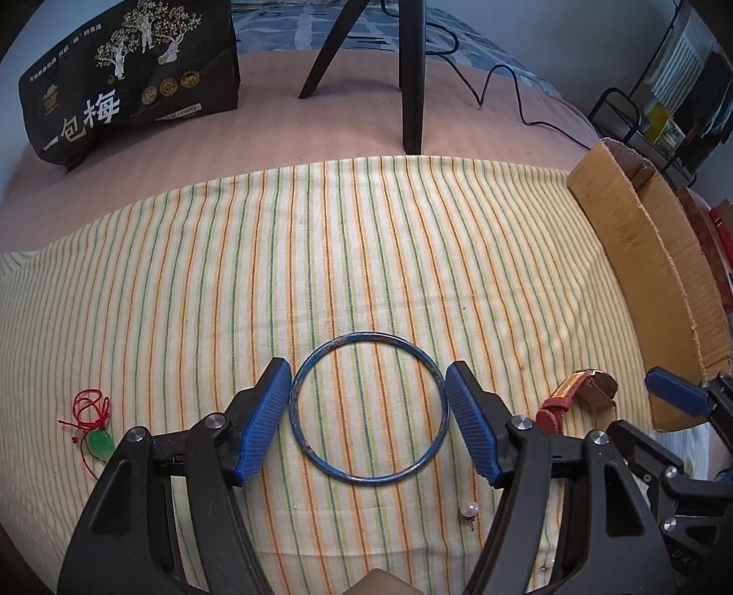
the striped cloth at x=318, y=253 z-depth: 14.6 cm
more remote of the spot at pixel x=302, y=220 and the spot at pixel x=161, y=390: The spot at pixel x=302, y=220
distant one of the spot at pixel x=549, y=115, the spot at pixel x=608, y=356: The spot at pixel x=549, y=115
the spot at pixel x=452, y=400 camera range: 10.8 cm
